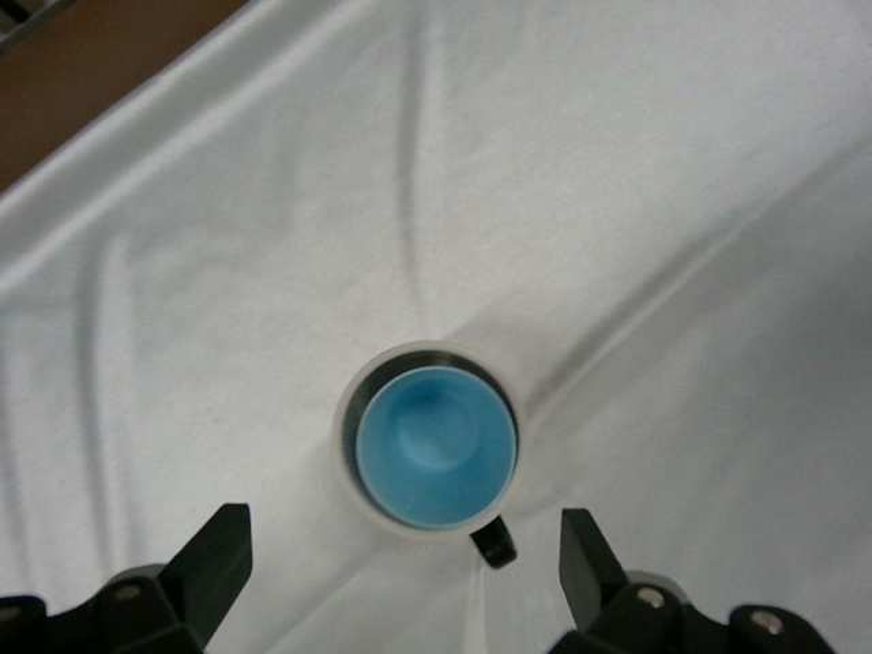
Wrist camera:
Within 3.5 cm, is the end effector aimed at the black handle at [493, 547]? (Y/N) -> N
If I wanted my jaws lined up with the cup at [436, 451], how far would I slide sideways? -> right 0.8 cm
Question for the scene: gripper goes 20 cm ahead in its facing direction — is the cup at [436, 451] still beyond it? (Y/N) -> N
From the fingertips, how far forward (along the gripper axis) is the black handle at [493, 547]? -> 9.4 cm
